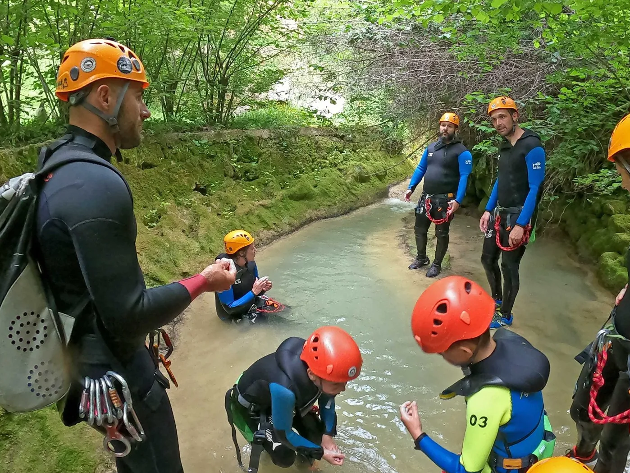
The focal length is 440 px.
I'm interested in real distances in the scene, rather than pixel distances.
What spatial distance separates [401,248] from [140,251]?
3996 mm

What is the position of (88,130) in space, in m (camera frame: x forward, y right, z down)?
(1.68, -0.79, -0.37)

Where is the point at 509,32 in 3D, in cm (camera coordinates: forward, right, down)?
(498, 223, -232)

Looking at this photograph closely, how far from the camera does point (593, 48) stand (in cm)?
412

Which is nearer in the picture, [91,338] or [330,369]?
[91,338]

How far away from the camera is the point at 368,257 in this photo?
683cm

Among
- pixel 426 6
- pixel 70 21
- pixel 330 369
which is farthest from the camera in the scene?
pixel 70 21

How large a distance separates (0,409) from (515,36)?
585cm

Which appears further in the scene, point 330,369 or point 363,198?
point 363,198

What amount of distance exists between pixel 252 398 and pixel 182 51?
702 cm

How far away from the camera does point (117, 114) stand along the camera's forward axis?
169 cm

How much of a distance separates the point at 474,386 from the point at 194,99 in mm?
7901

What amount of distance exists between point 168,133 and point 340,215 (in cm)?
372

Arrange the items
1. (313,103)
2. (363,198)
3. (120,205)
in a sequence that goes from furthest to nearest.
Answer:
(313,103) > (363,198) > (120,205)

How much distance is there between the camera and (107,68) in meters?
1.63

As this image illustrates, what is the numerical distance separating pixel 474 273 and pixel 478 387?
4637 millimetres

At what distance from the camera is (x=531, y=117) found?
266 inches

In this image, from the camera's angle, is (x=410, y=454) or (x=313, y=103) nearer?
(x=410, y=454)

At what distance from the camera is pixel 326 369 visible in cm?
224

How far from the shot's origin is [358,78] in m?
9.90

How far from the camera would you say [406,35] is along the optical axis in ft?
28.0

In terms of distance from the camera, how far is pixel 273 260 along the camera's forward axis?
6.63 m

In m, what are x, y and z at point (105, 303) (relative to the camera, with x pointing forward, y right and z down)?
(1.47, -0.66, 0.22)
